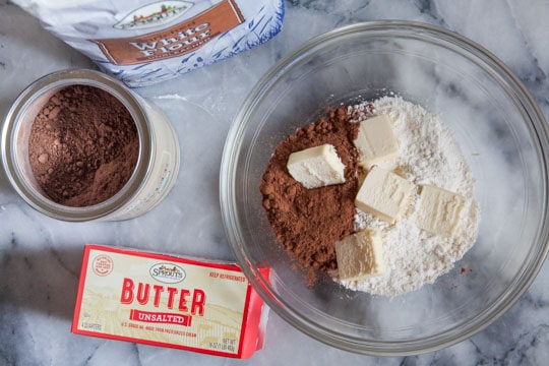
From where the picture was taken, the white flour in bowl near 421,170 is about 57.8cm away.
The estimated depth of the dry ingredient mound near 340,210 from the camera is 57.9cm.
The depth of point 430,196 is 57.0cm.
The butter package near 168,302 has a depth from the camera of 58.6cm.
